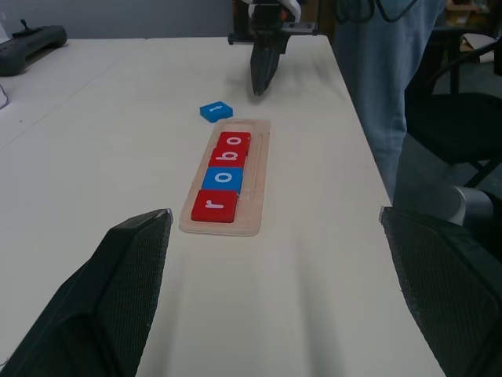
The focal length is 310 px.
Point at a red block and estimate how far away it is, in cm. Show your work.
Position in the image: (215, 206)
Edges: (194, 205), (235, 207)
Size in the image = √((235 − 194)² + (207 − 205)²) = 41 px
Actual size ≈ 2.9 cm
Distance from the camera = focal length × actual size ÷ size in the image = 310 × 2.9 ÷ 41 = 21.9 cm
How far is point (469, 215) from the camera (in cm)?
39.4
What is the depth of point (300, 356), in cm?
14.6
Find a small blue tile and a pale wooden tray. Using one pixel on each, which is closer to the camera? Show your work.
Small blue tile: at (220, 178), depth ≈ 23.4 cm
Pale wooden tray: at (246, 224), depth ≈ 20.5 cm
Compare the depths: 20.5 < 23.4
Closer: pale wooden tray
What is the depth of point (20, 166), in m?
0.273
